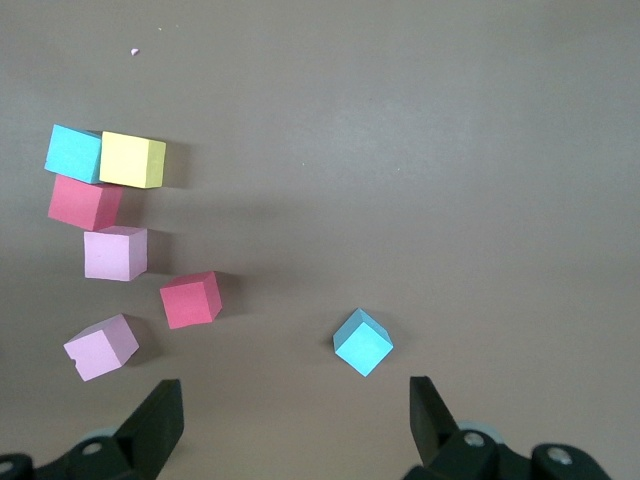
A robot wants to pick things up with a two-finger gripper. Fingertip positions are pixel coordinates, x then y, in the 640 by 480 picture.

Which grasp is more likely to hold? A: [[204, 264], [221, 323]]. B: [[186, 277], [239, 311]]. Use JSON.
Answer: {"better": "A", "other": "finger_hits_object"}

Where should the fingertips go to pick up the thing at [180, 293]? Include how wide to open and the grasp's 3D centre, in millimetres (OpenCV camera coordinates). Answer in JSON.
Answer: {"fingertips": [[168, 278], [216, 319]], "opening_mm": 90, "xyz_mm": [-186, 82, 554]}

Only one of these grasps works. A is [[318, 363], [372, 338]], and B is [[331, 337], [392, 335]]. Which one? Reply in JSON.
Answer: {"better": "B", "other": "finger_hits_object"}

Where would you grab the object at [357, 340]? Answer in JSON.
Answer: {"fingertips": [[331, 346], [392, 338]]}

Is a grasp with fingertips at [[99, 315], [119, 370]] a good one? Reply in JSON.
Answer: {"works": true}

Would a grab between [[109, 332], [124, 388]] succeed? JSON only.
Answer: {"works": false, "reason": "finger_hits_object"}

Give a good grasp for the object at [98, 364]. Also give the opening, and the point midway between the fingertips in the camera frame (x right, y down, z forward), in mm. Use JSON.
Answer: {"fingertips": [[102, 316], [112, 373]], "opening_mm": 89, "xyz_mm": [-310, 150, 554]}

